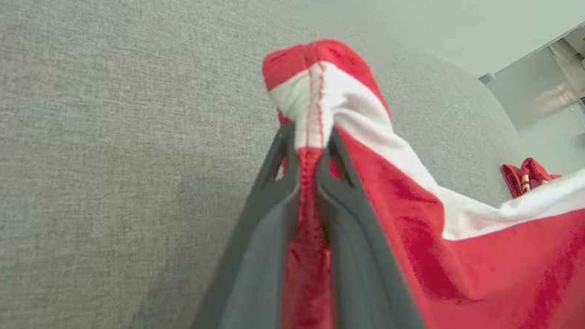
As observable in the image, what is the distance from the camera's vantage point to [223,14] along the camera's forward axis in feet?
0.818

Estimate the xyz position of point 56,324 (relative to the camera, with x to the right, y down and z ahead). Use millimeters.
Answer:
(-83, 56, 132)

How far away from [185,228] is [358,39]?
29.0 cm

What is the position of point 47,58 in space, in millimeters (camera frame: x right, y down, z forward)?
(-114, -49, 161)

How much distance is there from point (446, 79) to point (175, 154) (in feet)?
1.363

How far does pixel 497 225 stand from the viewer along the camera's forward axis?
0.631 ft

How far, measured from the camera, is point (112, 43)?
0.605ft

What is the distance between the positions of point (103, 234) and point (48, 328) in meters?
0.036

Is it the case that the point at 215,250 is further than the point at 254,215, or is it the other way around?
the point at 215,250

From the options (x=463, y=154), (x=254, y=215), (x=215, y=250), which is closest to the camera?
(x=254, y=215)

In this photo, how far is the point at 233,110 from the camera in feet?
0.709

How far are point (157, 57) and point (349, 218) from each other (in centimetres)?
16.9

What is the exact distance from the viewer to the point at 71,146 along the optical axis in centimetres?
15.4

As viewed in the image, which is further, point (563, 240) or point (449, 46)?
point (449, 46)

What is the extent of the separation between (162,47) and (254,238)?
0.173 metres

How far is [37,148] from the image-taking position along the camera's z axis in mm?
146

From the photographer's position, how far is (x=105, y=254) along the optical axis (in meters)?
0.149

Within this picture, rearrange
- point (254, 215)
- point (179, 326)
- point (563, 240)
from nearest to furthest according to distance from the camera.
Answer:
point (254, 215)
point (179, 326)
point (563, 240)

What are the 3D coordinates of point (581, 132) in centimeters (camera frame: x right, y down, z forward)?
(240.4, -26.2, 288.0)

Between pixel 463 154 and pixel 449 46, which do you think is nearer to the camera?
pixel 463 154

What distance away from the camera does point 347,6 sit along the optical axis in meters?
0.719

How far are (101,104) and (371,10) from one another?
710mm

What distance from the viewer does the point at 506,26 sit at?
0.876 metres
